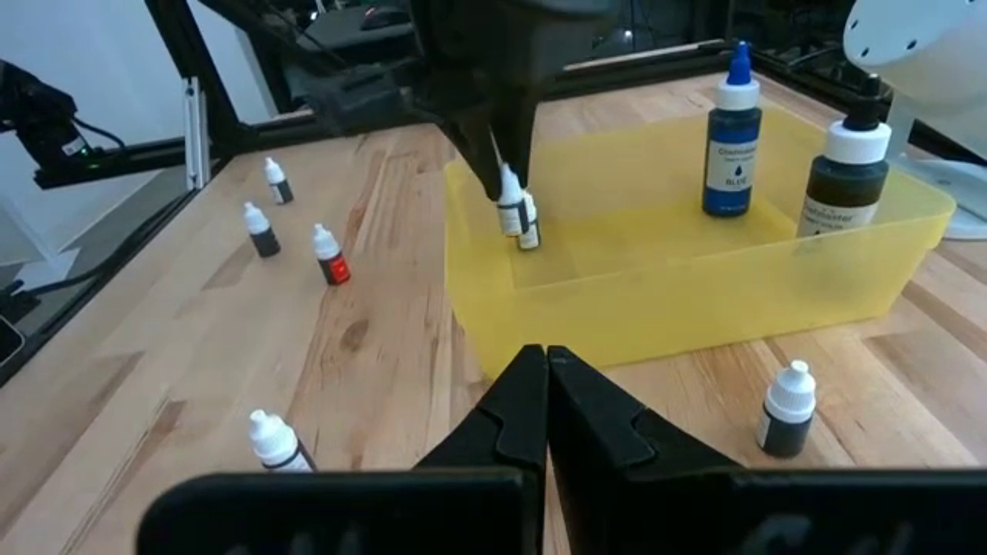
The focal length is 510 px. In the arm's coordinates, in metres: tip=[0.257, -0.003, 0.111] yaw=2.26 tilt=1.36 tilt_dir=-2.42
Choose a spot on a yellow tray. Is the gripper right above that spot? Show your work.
Yellow tray: pixel (696, 293)
Where the gripper would land: below the picture
Offset right in the picture ≈ 0.076 m
Offset up in the picture ≈ 0.124 m
Picture right, in the arm's axes = (cos(yaw), sin(yaw)) = (cos(2.26), sin(2.26)) = (-0.636, 0.772)
Picture up, in the arm's axes = (-sin(yaw), cos(yaw)) = (-0.772, -0.636)
Move = offset right × picture right + offset up × picture up = 0.076 × (-0.636, 0.772) + 0.124 × (-0.772, -0.636) = (-0.144, -0.020) m
Goal = tip + move = (0.257, -0.003) + (-0.144, -0.020) = (0.113, -0.023) m
Distance to move = √((-0.144)² + (-0.020)²) = 0.145 m
Lined up (within 0.02 m)? 0.145 ≥ 0.02, so no
